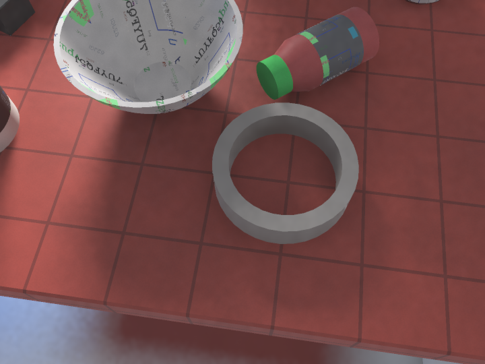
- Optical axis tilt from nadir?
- 26°.
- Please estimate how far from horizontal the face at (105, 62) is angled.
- 54°.
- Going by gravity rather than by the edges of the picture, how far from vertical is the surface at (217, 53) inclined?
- 34°.
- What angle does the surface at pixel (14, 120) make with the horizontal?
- 90°.
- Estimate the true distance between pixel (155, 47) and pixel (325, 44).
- 5 inches.
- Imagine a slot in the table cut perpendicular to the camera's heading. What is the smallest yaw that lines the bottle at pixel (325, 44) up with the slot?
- 32°.
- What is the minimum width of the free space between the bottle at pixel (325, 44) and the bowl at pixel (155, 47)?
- 1 inch.
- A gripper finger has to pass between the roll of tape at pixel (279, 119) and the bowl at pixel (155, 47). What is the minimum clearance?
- 1 inch.
